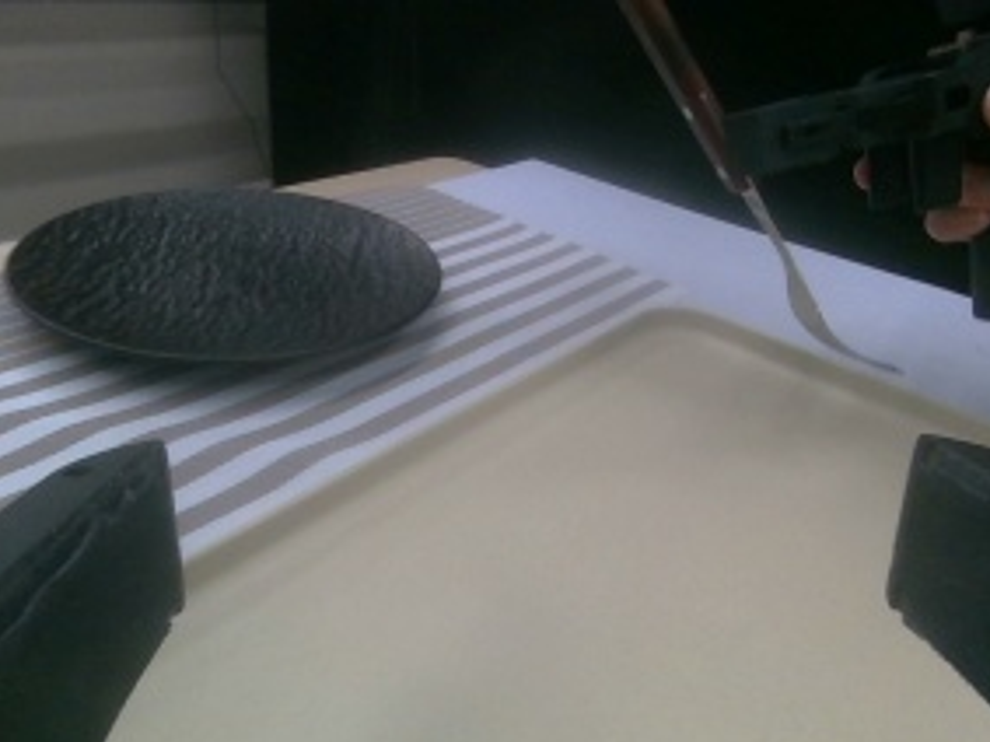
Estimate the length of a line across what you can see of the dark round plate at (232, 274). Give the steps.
True size ≈ 20.2 cm
Edges: (8, 274), (439, 274)
Size in the image = 439 - 8 = 431 px
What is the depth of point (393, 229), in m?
0.444
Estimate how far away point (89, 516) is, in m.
0.074
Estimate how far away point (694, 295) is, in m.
0.466
